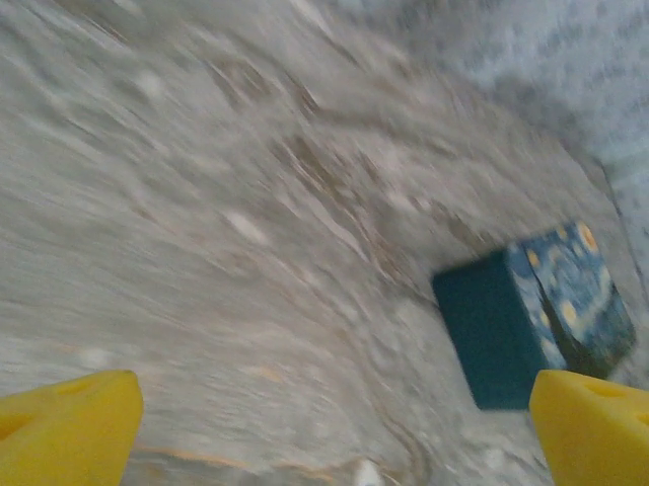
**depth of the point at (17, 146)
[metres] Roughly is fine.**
approximately 0.20 m

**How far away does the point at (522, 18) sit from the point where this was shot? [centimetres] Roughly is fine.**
approximately 44 cm

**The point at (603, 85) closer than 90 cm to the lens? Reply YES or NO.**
YES

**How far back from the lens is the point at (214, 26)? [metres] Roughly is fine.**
approximately 0.30 m

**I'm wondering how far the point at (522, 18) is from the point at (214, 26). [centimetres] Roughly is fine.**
approximately 35 cm

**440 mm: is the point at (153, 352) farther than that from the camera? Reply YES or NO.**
NO

